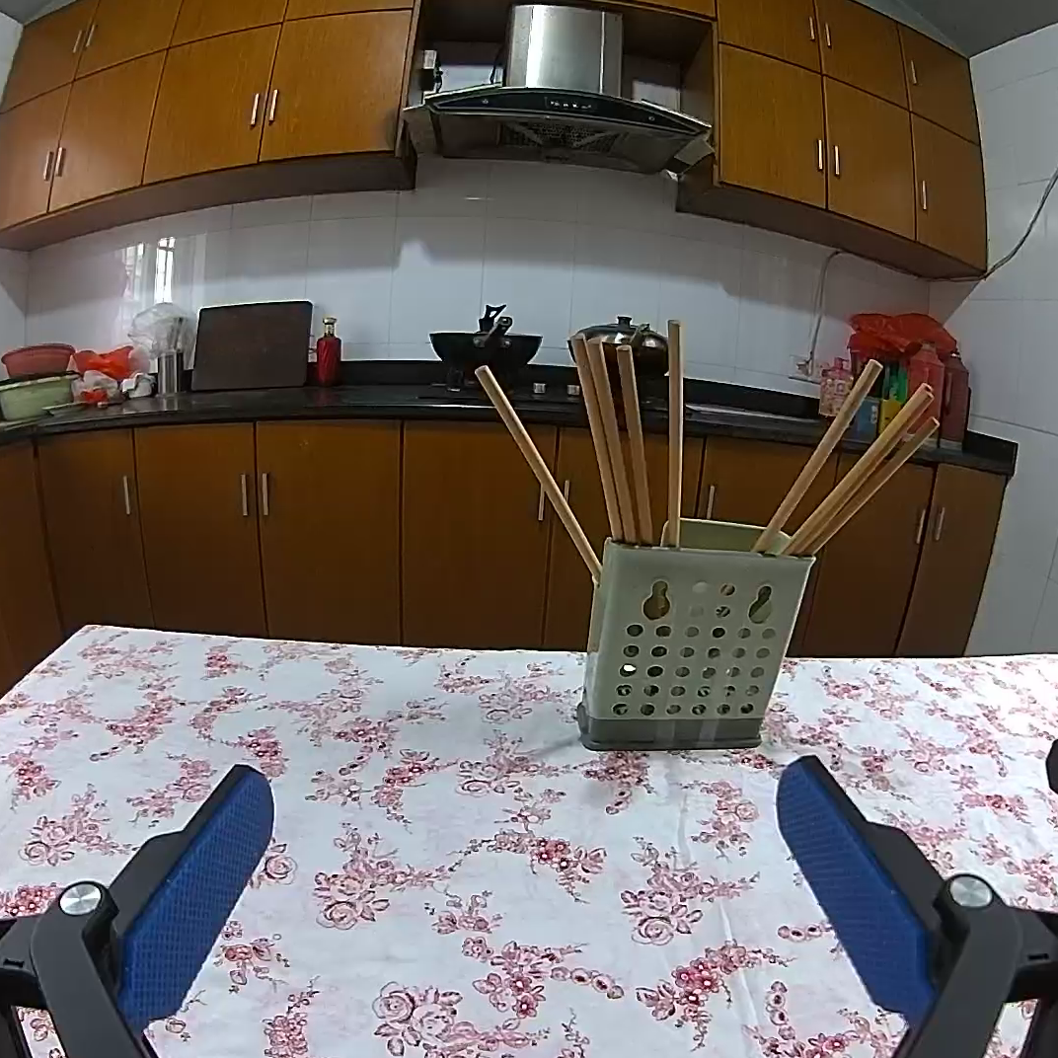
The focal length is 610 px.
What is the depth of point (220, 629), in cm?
154.8
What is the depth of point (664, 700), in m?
0.38
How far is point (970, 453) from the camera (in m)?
1.64
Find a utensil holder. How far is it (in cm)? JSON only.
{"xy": [689, 630], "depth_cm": 36.1}
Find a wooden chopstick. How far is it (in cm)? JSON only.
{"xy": [491, 394], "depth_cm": 29.4}
